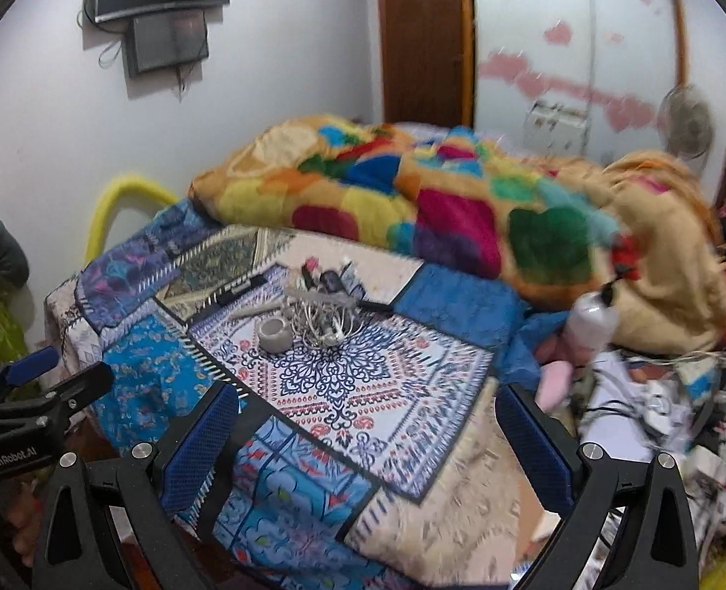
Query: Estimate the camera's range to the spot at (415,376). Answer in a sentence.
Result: It's 288 millimeters away.
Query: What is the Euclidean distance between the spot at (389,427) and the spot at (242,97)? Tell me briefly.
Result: roughly 1767 millimeters
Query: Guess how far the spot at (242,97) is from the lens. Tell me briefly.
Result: Somewhere near 1342 millimeters.
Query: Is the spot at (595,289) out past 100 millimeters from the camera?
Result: Yes.
